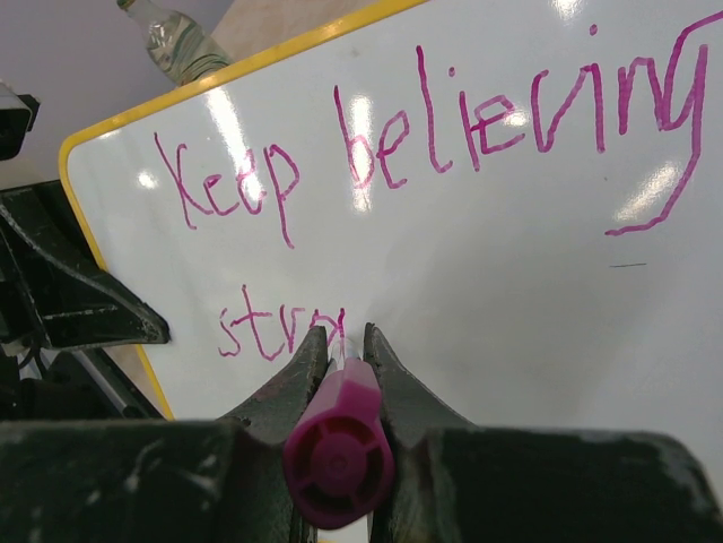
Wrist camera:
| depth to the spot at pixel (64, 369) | 0.511m |
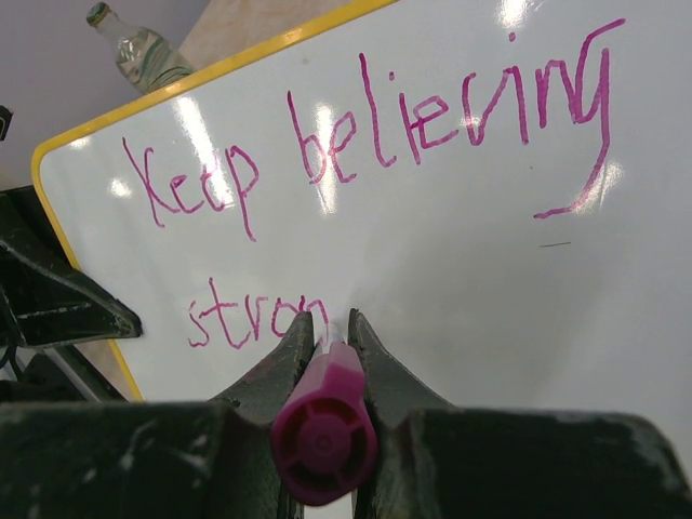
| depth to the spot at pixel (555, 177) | 0.156m |
